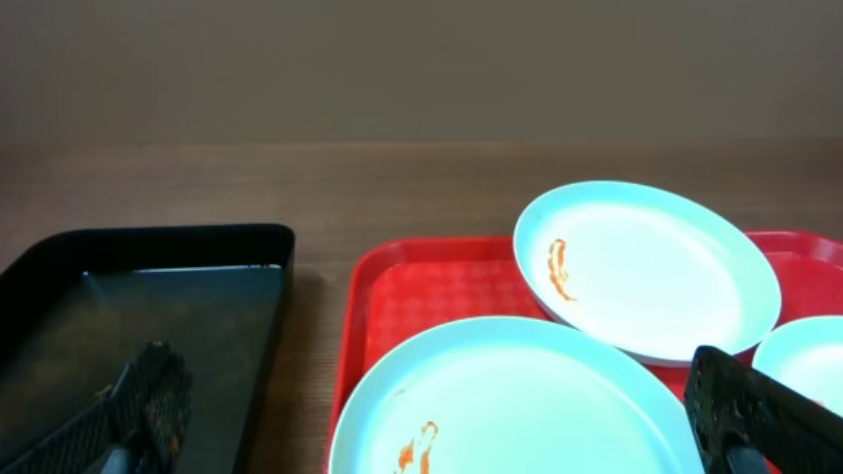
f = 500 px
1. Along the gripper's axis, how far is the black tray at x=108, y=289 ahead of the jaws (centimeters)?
23.0
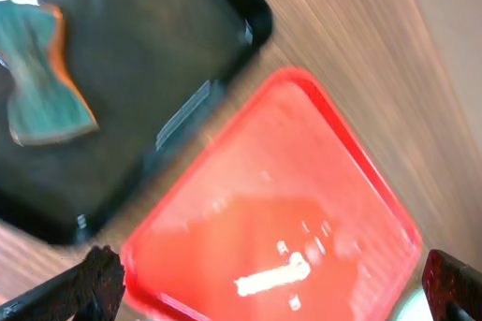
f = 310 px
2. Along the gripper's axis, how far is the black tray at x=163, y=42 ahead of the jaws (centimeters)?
21.9
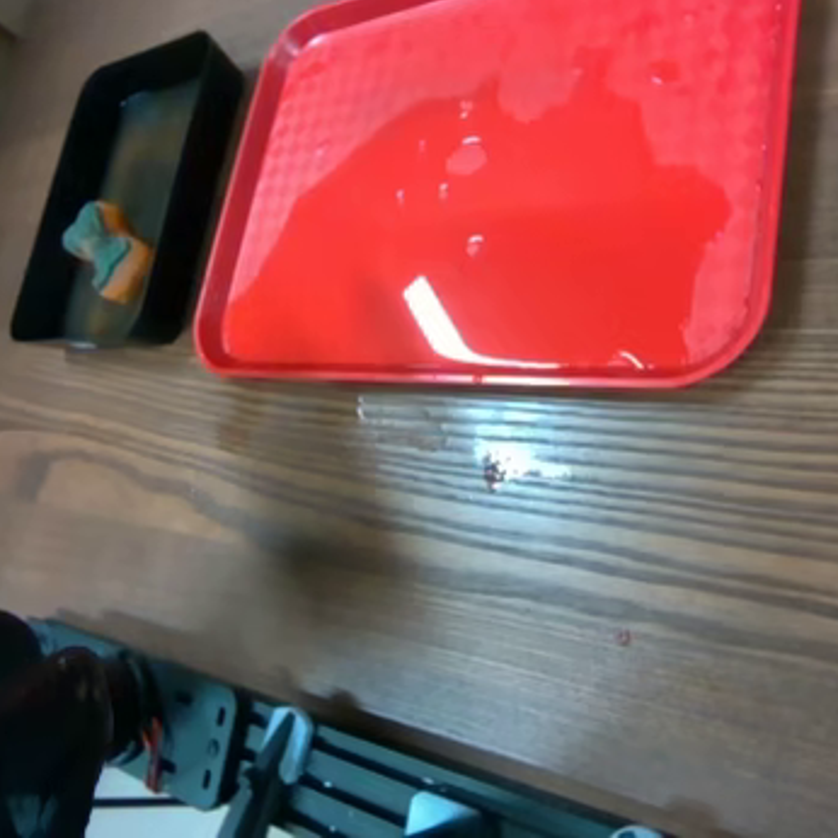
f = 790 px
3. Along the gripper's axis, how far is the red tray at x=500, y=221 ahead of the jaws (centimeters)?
40.2
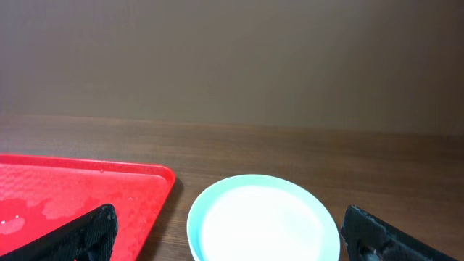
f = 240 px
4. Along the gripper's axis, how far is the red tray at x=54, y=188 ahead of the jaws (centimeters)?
23.5
